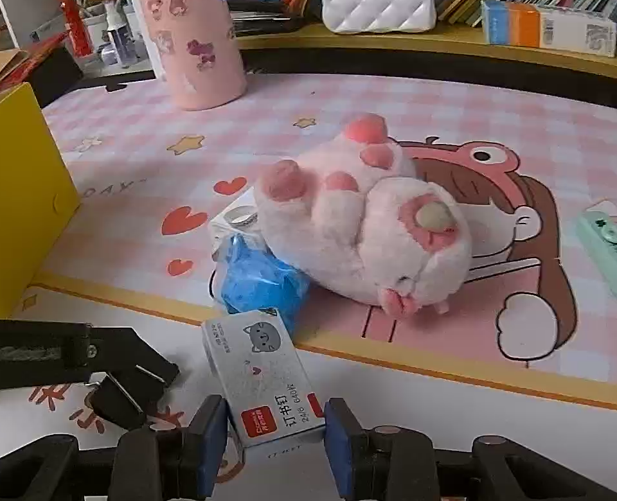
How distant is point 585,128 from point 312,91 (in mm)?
280

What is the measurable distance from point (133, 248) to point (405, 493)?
0.291 metres

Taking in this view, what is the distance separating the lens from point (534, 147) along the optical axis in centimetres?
35.9

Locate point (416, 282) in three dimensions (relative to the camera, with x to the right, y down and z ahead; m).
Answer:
(0.048, 0.014, 0.211)

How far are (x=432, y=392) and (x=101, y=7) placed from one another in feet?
2.989

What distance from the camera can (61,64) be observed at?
2.304ft

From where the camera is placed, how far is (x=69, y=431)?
21.0cm

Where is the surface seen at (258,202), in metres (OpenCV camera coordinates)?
(-0.024, -0.023, 0.231)

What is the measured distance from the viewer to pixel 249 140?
42.4 centimetres

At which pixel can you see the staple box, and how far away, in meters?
[267, 379], 0.135 meters

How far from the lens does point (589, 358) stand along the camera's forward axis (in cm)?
20.5

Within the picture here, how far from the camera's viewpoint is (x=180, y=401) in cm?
22.0

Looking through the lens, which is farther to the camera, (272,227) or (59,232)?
(59,232)

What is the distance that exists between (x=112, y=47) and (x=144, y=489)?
2.768 ft

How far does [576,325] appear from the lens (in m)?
0.222

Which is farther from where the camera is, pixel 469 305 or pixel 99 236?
pixel 99 236

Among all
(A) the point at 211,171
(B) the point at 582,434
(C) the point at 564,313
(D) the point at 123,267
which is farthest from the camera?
(A) the point at 211,171

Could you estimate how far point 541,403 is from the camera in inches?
7.56
